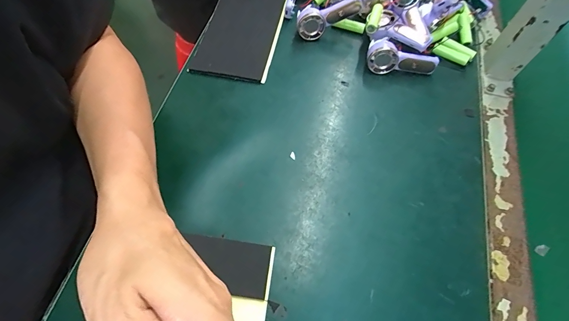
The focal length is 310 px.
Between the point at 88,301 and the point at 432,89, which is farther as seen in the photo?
the point at 432,89

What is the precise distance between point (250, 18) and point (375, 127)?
0.265 meters

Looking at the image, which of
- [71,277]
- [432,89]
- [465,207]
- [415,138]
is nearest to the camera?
[71,277]

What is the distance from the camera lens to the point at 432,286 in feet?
1.008

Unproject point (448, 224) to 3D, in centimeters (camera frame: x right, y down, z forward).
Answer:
(17.7, 6.9, 33.8)

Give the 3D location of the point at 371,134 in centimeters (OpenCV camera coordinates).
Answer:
(10.7, -3.2, 38.6)

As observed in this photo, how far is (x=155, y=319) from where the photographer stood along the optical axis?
172 mm

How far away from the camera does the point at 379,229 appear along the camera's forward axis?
0.333 metres

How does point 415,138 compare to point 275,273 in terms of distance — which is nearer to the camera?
point 275,273

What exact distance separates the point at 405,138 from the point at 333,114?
0.092m

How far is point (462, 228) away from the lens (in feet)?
1.098

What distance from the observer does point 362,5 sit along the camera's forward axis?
0.442m

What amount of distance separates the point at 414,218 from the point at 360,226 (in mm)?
60

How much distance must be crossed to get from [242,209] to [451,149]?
0.260m

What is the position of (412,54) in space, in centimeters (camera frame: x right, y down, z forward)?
(17.0, -14.1, 41.7)

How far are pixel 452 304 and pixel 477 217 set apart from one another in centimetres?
9.9

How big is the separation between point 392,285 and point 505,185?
183 mm

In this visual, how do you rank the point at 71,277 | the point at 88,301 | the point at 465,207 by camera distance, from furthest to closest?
the point at 465,207 → the point at 71,277 → the point at 88,301

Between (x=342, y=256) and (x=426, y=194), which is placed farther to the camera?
(x=426, y=194)

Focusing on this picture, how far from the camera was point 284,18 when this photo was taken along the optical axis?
1.578 feet

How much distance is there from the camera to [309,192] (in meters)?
0.348

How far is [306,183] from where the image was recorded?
0.354 m

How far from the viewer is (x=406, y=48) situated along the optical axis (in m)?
0.416
